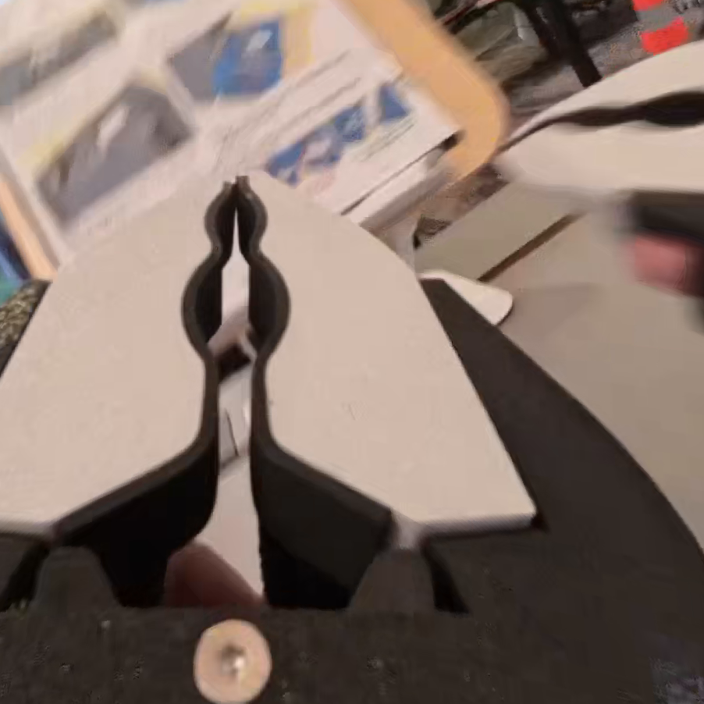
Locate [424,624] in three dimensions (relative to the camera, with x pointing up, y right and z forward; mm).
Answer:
(-21, 5, 59)

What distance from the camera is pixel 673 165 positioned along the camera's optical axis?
0.17 meters

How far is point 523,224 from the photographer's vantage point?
1.992 ft

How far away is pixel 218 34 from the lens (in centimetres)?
43.8

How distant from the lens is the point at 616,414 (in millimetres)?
354

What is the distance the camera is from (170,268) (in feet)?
0.31

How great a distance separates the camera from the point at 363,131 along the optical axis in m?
0.42

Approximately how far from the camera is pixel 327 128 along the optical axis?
0.42 metres

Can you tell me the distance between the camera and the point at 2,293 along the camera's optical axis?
3.73 m

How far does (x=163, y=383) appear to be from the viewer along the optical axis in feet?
0.25

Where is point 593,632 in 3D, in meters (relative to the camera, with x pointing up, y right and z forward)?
(-0.022, 0.019, 0.065)
